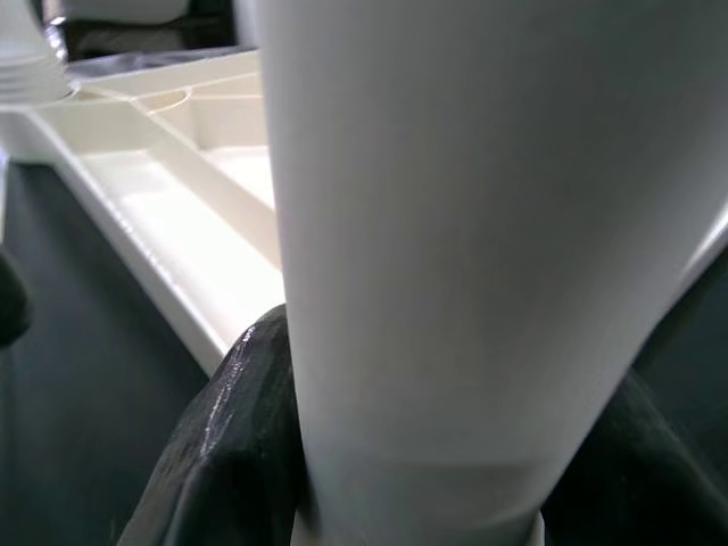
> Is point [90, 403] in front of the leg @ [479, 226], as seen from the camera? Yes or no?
No
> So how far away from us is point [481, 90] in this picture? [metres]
0.043 metres
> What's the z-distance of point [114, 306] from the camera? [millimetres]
183 millimetres
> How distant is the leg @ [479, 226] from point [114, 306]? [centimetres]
17.5 centimetres
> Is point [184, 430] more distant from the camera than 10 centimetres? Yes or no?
No
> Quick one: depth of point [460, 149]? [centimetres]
4.7 centimetres
